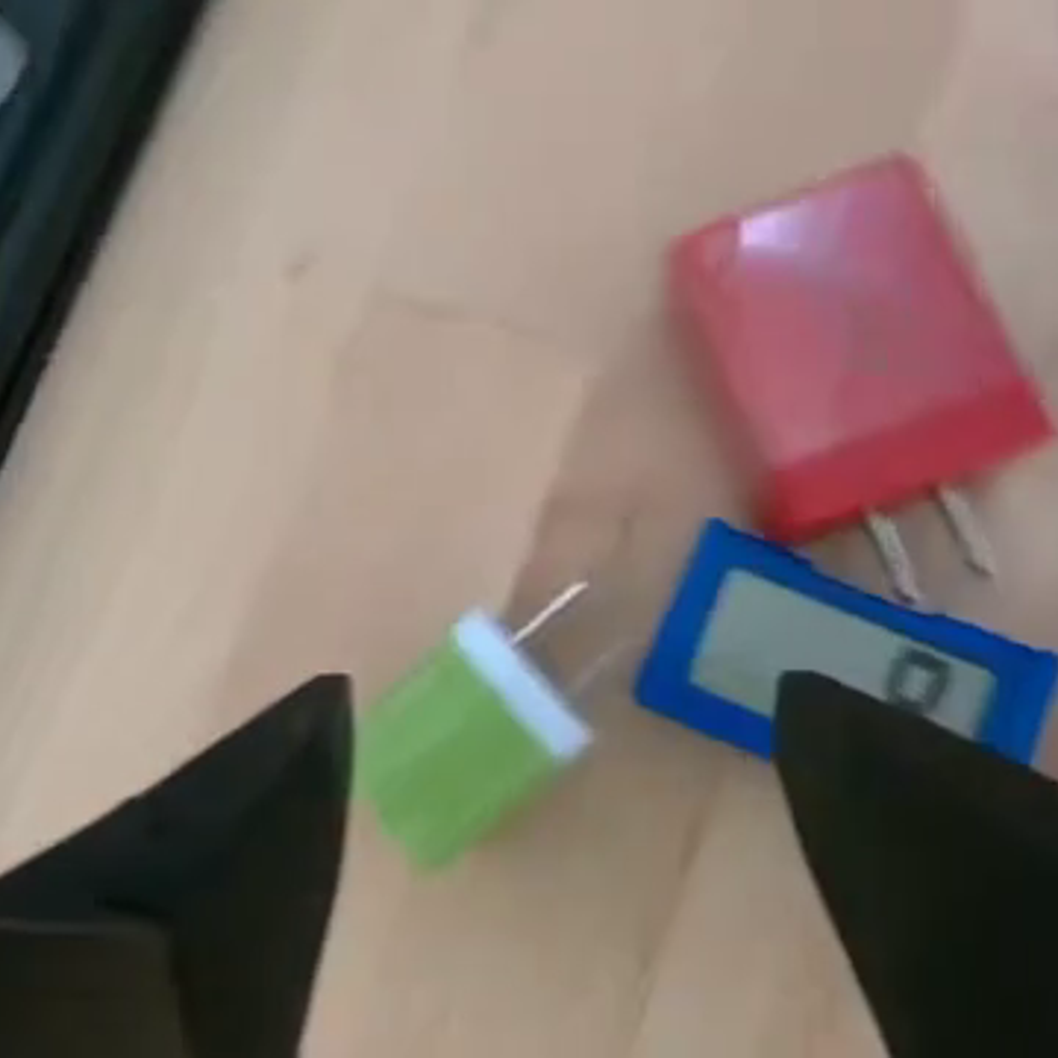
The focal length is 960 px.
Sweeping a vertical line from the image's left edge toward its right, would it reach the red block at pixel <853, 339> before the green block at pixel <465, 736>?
no
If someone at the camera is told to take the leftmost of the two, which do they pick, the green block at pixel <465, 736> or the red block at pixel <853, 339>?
the green block
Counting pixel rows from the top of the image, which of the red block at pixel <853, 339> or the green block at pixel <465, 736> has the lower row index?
the red block
